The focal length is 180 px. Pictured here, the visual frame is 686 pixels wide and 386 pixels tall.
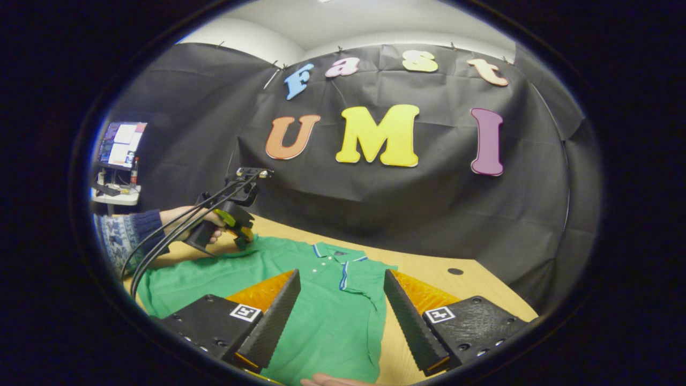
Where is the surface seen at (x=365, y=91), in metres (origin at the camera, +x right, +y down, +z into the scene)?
(0.101, -0.598, 0.686)

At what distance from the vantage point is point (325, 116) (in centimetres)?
76.8

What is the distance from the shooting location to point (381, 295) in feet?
0.966

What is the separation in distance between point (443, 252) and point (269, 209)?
85.3 cm

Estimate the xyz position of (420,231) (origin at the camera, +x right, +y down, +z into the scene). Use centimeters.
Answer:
(28.7, 14.1, 59.4)

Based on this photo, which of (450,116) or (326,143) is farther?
(326,143)

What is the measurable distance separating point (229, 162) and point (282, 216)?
0.587m

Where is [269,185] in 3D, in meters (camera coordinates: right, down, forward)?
(-0.397, -0.075, 0.833)

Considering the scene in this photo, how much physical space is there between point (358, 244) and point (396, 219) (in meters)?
0.201

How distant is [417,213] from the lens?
0.597m

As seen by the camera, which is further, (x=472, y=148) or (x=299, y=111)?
(x=299, y=111)

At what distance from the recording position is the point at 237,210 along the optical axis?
0.321 meters

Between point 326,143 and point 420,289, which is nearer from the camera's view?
point 420,289

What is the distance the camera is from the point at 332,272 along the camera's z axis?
1.258 ft

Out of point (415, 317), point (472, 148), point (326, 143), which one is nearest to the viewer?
point (415, 317)

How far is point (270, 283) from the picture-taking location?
110mm

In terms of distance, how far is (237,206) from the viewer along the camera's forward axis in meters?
0.321

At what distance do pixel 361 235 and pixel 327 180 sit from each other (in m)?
0.296

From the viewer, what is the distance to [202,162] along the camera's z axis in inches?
30.29

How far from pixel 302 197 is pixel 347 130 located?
0.398 meters

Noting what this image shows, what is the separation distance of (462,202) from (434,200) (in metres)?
0.113

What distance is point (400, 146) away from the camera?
0.614m

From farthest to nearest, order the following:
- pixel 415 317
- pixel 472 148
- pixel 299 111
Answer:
pixel 299 111 > pixel 472 148 > pixel 415 317
